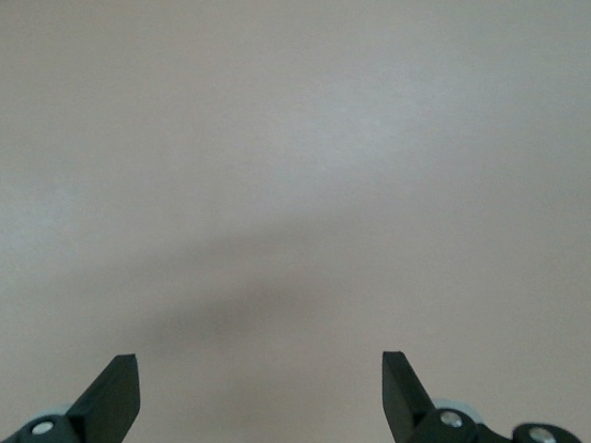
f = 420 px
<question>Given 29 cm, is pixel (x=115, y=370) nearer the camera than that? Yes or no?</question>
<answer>yes</answer>
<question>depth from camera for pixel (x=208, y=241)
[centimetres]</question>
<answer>It's about 57.9 cm away.</answer>
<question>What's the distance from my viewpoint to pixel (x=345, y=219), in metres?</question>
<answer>It's 0.570 m away.</answer>
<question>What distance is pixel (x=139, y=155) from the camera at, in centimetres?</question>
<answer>It's roughly 56.3 cm from the lens.</answer>
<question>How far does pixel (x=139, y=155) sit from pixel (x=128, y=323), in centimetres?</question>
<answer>It's about 24.0 cm.</answer>
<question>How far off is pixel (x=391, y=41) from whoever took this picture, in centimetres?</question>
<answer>Roughly 53.9 cm from the viewpoint.</answer>
